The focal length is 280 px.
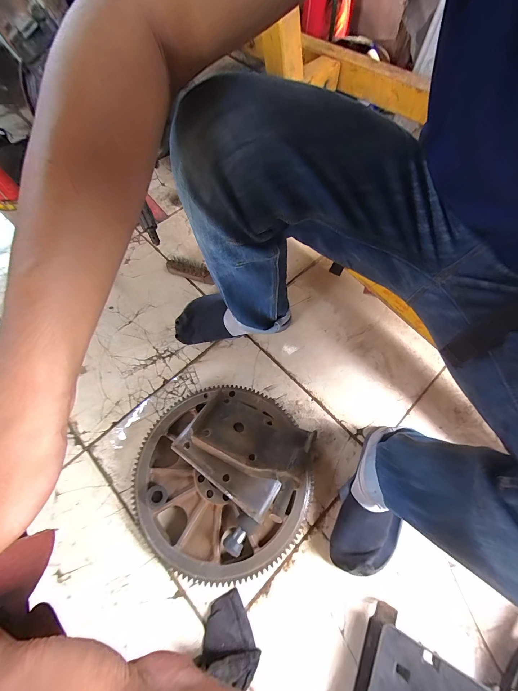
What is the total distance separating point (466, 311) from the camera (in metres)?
0.323

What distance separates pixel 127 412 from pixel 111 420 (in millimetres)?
34

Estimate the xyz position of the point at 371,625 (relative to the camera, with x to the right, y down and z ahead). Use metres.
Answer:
(0.176, 0.439, 0.441)

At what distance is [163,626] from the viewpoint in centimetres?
45.2

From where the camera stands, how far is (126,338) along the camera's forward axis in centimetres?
65.4

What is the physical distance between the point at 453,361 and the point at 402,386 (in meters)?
0.353

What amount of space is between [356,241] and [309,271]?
16.92 inches

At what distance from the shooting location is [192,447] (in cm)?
49.4

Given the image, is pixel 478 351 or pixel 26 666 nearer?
pixel 26 666

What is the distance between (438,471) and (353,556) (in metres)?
0.268

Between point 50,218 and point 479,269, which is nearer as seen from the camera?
point 50,218

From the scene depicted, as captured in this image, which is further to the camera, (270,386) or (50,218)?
(270,386)

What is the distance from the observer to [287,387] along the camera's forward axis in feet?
2.010

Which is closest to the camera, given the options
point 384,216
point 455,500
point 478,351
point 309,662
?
point 455,500

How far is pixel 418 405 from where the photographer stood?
0.602 meters

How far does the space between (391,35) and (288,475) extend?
1.544 meters

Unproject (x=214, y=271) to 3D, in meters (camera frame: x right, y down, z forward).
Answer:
(-0.062, -0.104, 0.394)

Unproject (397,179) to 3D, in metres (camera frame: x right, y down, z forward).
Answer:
(0.147, -0.177, 0.299)

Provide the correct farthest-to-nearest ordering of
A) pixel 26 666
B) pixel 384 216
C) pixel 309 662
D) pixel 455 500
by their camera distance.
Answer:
pixel 309 662, pixel 384 216, pixel 455 500, pixel 26 666

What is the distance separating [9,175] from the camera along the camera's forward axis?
27.62 inches

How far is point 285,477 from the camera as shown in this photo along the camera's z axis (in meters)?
0.422

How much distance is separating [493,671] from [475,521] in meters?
0.460

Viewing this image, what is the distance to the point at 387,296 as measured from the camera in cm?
56.5
